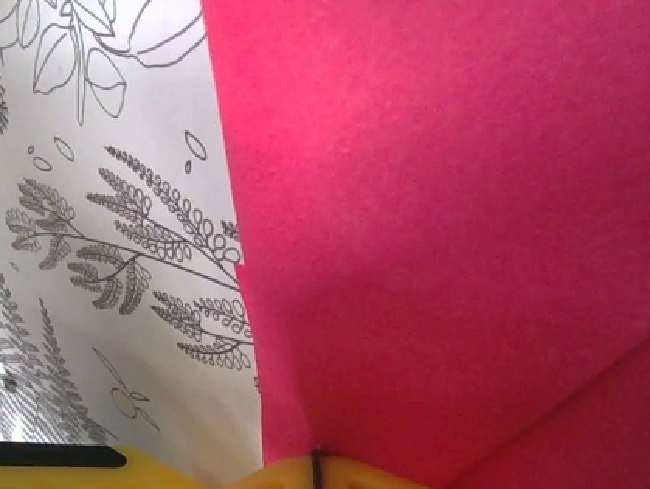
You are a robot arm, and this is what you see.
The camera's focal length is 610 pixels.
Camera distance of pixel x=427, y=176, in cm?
~6.2 centimeters.
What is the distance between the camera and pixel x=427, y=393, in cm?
~7.3 centimeters.
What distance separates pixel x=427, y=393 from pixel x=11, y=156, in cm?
~9.1 centimeters.
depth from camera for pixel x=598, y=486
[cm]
~6.4 centimeters.
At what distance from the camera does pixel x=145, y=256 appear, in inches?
~4.0 inches.
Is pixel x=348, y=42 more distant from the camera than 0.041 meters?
Yes.
